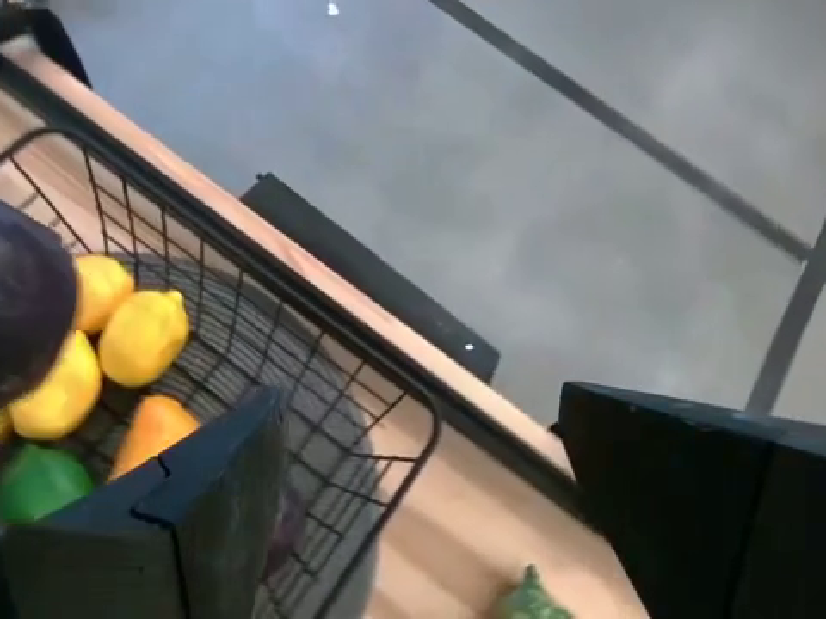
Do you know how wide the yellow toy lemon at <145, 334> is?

0.047 meters

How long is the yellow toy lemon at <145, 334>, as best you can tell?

0.070 meters

